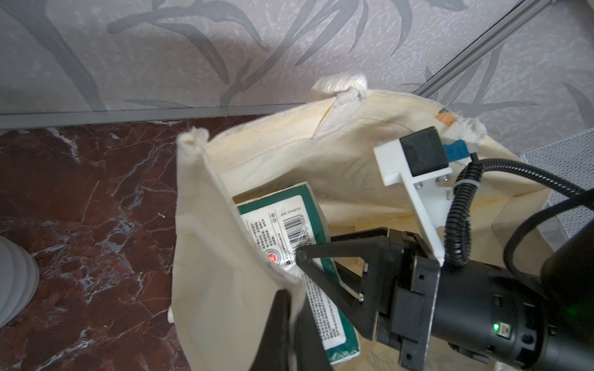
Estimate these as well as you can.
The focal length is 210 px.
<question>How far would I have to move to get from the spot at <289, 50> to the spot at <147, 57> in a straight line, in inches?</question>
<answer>8.8 in</answer>
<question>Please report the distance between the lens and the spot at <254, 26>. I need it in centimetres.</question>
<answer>31.3 cm</answer>
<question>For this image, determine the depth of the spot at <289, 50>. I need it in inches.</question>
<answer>14.7 in</answer>
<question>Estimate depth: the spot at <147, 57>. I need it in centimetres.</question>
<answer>30.1 cm</answer>
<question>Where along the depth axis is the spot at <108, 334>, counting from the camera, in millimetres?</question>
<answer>265 mm</answer>
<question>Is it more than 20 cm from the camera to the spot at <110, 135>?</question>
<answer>yes</answer>
